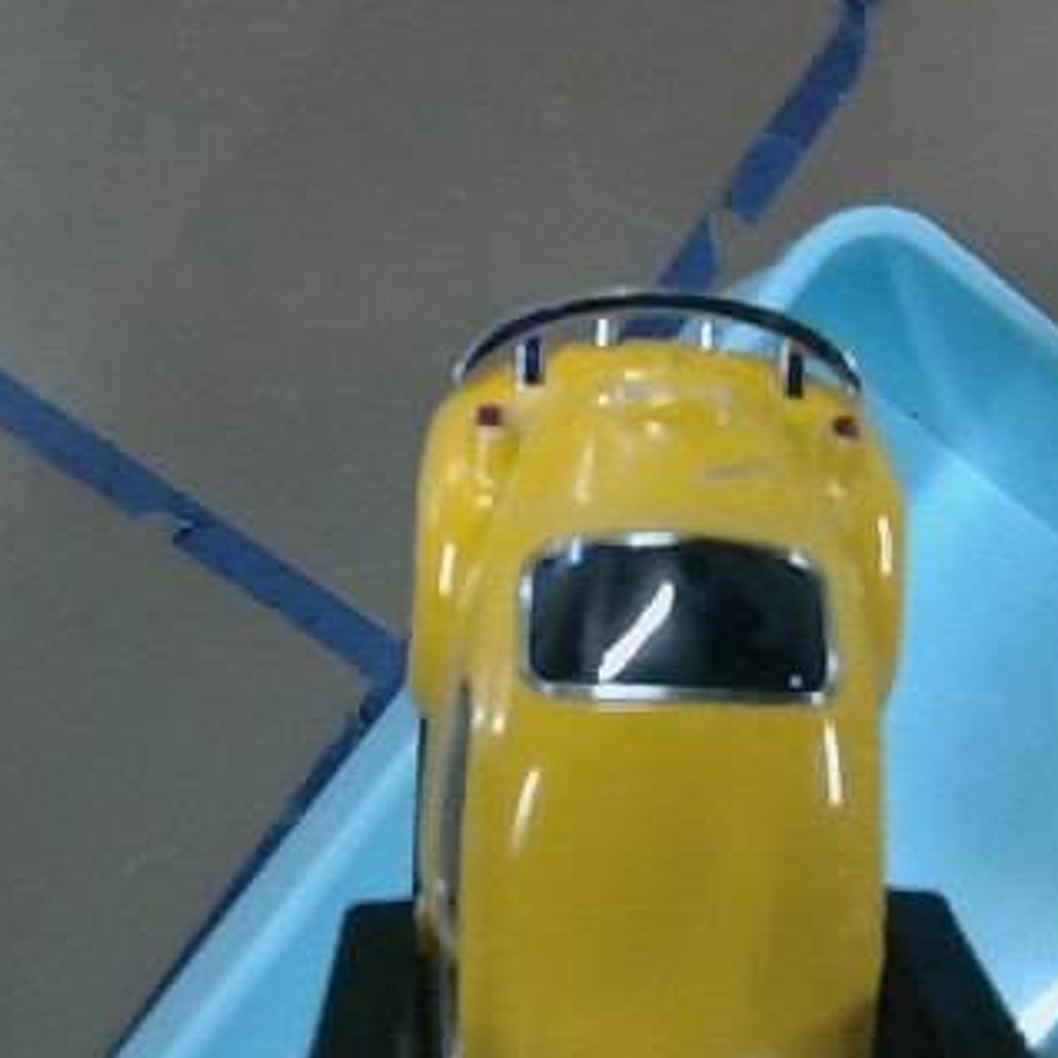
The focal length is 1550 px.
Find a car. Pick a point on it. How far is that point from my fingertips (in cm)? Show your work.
Where the fingertips would meet: pixel (639, 982), depth ≈ 16.0 cm
Car: pixel (657, 500), depth ≈ 14.5 cm
Forward = object depth - fingertip depth = 14.5 - 16.0 = -1.5 cm
Right of the fingertips ≈ 0.1 cm
Down from the fingertips ≈ -5.1 cm
Distance = √(forward² + right² + down²) = √((-1.5)² + 0.1² + (-5.1)²) = 5.3 cm
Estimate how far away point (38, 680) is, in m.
0.323
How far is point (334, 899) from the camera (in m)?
0.328
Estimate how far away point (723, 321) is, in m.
0.170
